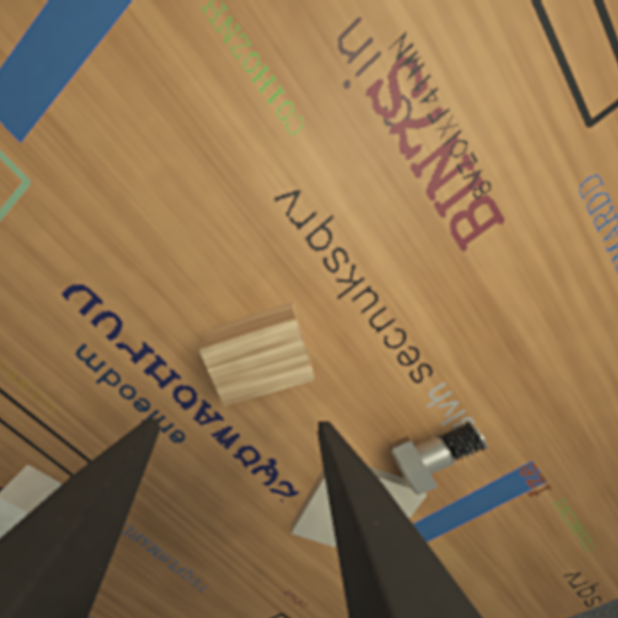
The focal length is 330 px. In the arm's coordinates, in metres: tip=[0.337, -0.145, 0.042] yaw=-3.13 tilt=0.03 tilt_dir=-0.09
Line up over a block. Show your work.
Block: pixel (258, 354)
Where the gripper would land: (247, 380)
Offset right in the image ≈ 0.005 m
Offset up in the image ≈ 0.016 m
Image right, in the arm's axes = (cos(yaw), sin(yaw)) = (cos(-3.13), sin(-3.13)) = (-1.000, -0.012)
Image up, in the arm's axes = (-sin(yaw), cos(yaw)) = (0.012, -1.000)
Move = offset right · image right + offset up · image up = 0.005 · (-1.000, -0.012) + 0.016 · (0.012, -1.000) = (-0.005, -0.016) m
New position = tip + move = (0.337, -0.145) + (-0.005, -0.016) = (0.332, -0.161) m
Distance to move = √((-0.005)² + (-0.016)²) = 0.017 m
Lined up before the move (within 0.02 m)? 0.017 < 0.02, so yes
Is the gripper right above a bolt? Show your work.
Bolt: pixel (435, 455)
Where the gripper would land: (247, 380)
Offset right in the image ≈ 0.118 m
Offset up in the image ≈ -0.055 m
Image right, in the arm's axes = (cos(yaw), sin(yaw)) = (cos(-3.13), sin(-3.13)) = (-1.000, -0.012)
Image up, in the arm's axes = (-sin(yaw), cos(yaw)) = (0.012, -1.000)
Move = offset right · image right + offset up · image up = 0.118 · (-1.000, -0.012) + (-0.055) · (0.012, -1.000) = (-0.119, 0.054) m
New position = tip + move = (0.337, -0.145) + (-0.119, 0.054) = (0.218, -0.091) m
Distance to move = √((-0.119)² + 0.054²) = 0.131 m
Lined up (within 0.02 m)? 0.131 ≥ 0.02, so no
